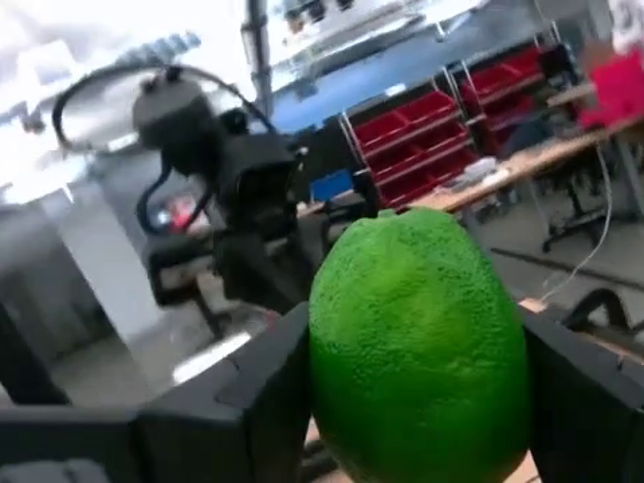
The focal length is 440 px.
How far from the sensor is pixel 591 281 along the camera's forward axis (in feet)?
7.879

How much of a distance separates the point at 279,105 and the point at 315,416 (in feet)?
15.901

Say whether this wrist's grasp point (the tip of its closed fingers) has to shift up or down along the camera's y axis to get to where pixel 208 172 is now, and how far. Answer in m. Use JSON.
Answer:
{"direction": "up", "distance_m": 0.077}

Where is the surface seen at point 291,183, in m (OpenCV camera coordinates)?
(-0.023, -0.047, 0.354)

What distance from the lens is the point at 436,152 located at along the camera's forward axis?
4400 millimetres

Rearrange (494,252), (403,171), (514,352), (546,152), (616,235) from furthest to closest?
1. (403,171)
2. (494,252)
3. (616,235)
4. (546,152)
5. (514,352)

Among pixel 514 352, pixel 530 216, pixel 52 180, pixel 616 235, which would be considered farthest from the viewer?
pixel 52 180

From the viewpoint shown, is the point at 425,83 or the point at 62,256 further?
the point at 62,256

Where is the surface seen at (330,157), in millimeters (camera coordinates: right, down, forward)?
(104, -885, 4594)

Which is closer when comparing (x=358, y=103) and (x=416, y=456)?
(x=416, y=456)

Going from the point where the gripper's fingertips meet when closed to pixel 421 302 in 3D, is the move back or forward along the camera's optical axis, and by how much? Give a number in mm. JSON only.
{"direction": "back", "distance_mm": 28}

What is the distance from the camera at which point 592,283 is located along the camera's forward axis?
2385 mm

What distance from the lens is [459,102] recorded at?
14.629 ft

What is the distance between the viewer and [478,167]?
269.6 cm

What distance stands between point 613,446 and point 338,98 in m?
4.890

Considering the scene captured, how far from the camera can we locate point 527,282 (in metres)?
2.790

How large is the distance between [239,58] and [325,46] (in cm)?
102.9

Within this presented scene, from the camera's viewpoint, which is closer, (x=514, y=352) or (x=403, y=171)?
(x=514, y=352)

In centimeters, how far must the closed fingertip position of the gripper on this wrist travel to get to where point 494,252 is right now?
379.2

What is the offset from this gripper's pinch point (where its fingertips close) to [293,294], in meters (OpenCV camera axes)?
(-0.040, 0.018, 0.199)

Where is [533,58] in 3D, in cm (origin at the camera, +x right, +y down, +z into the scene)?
(228.3, -198.1, 446.5)

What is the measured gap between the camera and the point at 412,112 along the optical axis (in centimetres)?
443.5

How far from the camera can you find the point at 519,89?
448.4 centimetres

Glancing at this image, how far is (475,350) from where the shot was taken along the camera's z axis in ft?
0.250

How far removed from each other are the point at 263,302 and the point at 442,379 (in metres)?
0.256

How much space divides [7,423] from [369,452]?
0.202ft

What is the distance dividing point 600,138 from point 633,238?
72.4 cm
